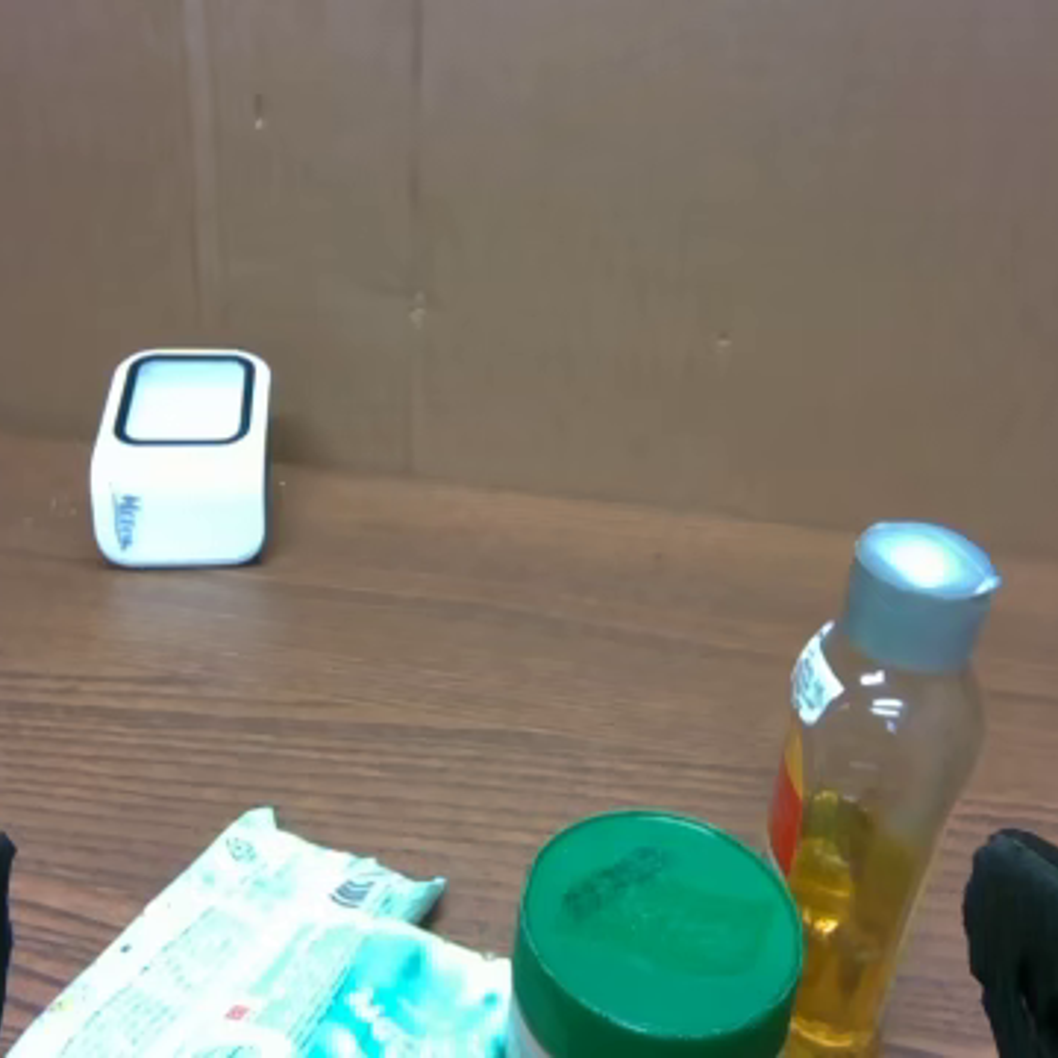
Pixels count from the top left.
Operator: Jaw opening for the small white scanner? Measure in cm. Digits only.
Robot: 8.9
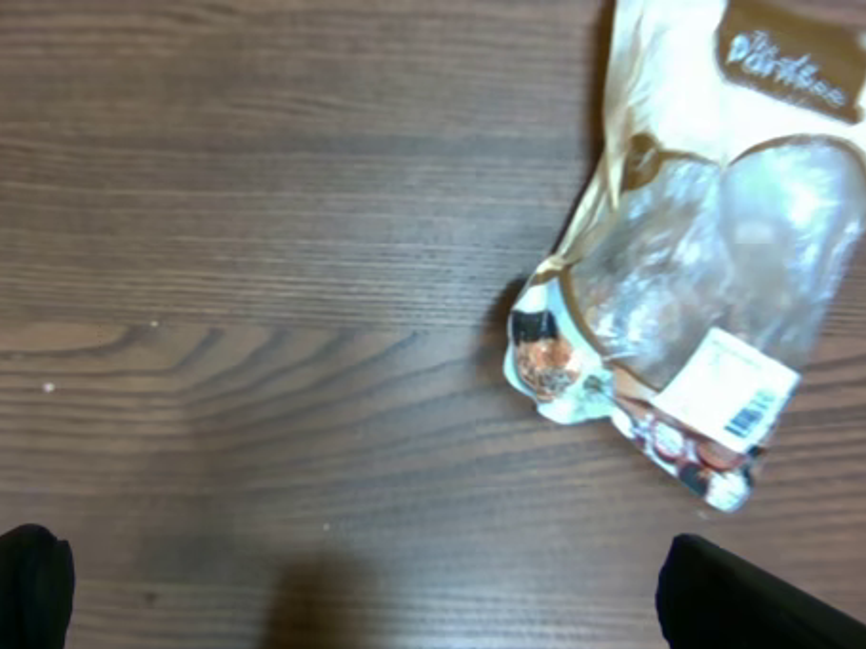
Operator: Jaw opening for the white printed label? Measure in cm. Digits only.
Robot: 4.4
